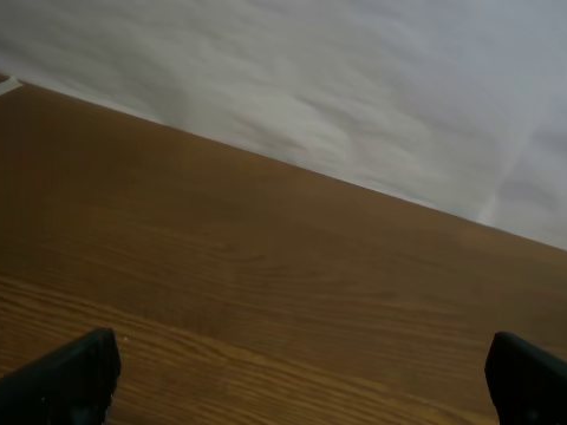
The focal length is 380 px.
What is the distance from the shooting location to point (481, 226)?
24.76 inches

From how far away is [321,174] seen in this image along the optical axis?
0.648 meters

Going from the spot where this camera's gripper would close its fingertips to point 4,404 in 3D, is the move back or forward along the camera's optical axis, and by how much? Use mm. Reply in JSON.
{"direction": "back", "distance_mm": 29}

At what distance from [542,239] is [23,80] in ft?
3.005

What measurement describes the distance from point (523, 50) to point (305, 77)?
0.999 ft

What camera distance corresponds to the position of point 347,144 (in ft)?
2.023

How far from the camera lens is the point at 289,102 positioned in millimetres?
598

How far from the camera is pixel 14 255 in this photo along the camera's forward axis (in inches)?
13.10

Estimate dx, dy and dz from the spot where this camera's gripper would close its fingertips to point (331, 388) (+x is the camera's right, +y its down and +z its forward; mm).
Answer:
(33, 100, 197)

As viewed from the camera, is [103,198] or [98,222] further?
[103,198]

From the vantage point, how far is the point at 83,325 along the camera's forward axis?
0.291 m

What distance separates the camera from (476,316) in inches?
16.36

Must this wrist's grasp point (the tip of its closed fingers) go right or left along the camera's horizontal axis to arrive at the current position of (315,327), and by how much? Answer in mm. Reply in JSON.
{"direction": "right", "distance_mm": 26}

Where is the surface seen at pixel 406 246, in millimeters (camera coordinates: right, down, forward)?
(167, 46, 511)

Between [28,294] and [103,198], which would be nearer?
[28,294]

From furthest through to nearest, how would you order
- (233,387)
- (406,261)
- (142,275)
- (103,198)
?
(406,261) > (103,198) > (142,275) > (233,387)

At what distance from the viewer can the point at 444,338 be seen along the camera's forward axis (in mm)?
372

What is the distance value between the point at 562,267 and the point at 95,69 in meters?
0.799

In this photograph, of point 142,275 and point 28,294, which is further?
point 142,275

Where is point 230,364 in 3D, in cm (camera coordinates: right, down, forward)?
(-3.9, 11.6, 29.2)

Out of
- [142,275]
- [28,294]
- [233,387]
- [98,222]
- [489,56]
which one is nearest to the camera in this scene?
[233,387]

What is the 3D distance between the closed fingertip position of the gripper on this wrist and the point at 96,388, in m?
0.049

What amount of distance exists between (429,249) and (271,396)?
1.081 ft

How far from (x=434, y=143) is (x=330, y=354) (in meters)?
0.405

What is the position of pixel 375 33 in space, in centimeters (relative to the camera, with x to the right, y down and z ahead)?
(12.9, -25.1, 53.0)

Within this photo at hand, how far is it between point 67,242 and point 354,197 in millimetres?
398

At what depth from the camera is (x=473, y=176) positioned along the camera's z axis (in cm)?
60.6
